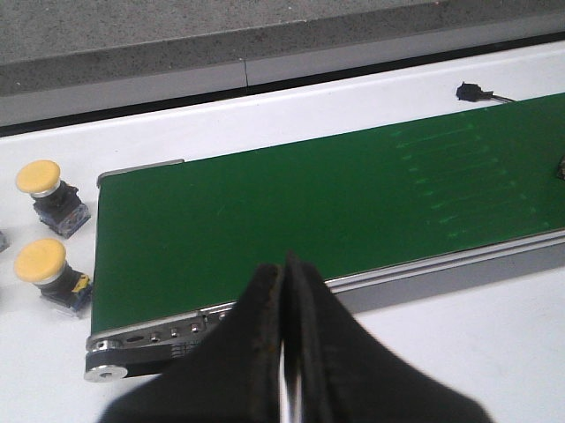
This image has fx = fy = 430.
Operator: Depth of point column 378, row 356 from the viewer, in centimetres?
Robot: Approx. 7 cm.
Operator: Q: distance between point column 250, row 19 and point column 259, row 68, in centimetres?
Robot: Approx. 6 cm.
Operator: Check if point column 4, row 328 is closer to camera than point column 207, row 87. Answer yes or no.
Robot: Yes.
Operator: Ranking point column 188, row 246 and point column 250, row 19 by distance from the camera, which comes out farther?
Robot: Point column 250, row 19.
Operator: depth of point column 259, row 68
In centimetres, please.
Robot: Approx. 55 cm.
Operator: At what distance from the camera does point column 112, row 19 appear, in centimetres?
Robot: Approx. 52 cm.
